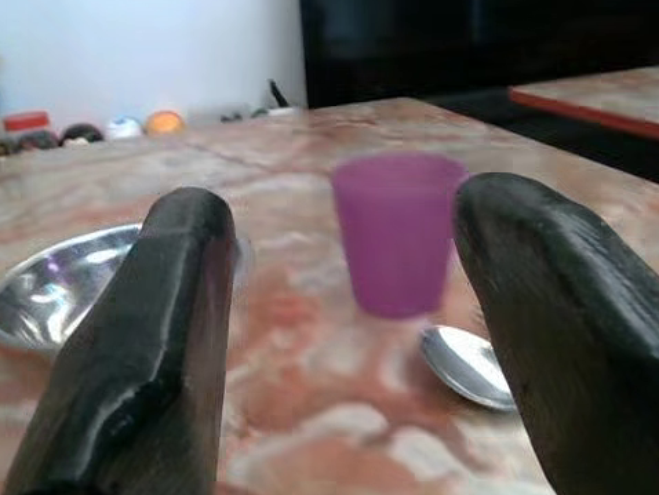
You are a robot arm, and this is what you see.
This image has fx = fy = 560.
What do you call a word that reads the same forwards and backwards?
It is called a palindrome.
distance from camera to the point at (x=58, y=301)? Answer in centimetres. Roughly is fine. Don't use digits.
thirty-one centimetres
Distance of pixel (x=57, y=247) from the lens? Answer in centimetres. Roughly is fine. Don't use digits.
thirty-two centimetres
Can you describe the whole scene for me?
Two dark gripper fingers reach over a table with a reddish and white marbled surface. A purple cup stands between them, with a shiny metal dish to the left and a spoon-like metal piece to the right. Several small items sit along the far edge in front of a pale wall, and there is a dark area behind the table on the right.
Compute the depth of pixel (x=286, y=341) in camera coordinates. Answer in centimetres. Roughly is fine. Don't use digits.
thirty-one centimetres
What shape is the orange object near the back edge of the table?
Round, like a ball
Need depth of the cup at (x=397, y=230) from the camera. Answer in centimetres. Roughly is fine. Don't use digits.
twenty-nine centimetres
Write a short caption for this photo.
Gripper view over a marbled tabletop
